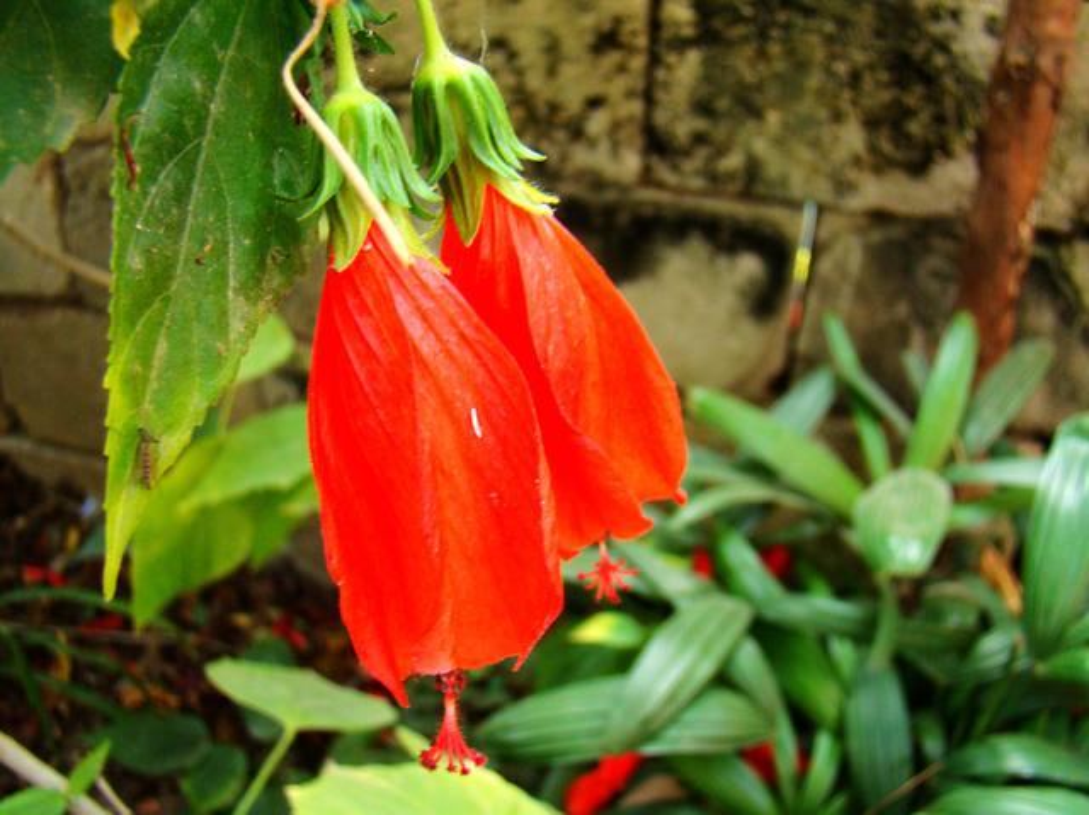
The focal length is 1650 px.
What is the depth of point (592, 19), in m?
0.455
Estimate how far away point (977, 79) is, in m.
0.459
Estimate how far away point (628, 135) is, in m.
0.474
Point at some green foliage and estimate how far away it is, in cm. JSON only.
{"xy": [298, 698], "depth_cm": 34.6}
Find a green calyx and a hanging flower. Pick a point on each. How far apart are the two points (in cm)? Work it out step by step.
Green calyx: at (468, 138), depth ≈ 18.8 cm
Hanging flower: at (552, 317), depth ≈ 18.5 cm
Offset in the image plane ≈ 2.3 cm
Depth offset = 18.8 − 18.5 = 0.3 cm
Total distance = √(offset in the image plane² + depth offset²) = √(2.3² + 0.3²) = 2.3 cm
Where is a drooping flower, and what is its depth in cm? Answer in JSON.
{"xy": [417, 448], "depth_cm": 17.6}
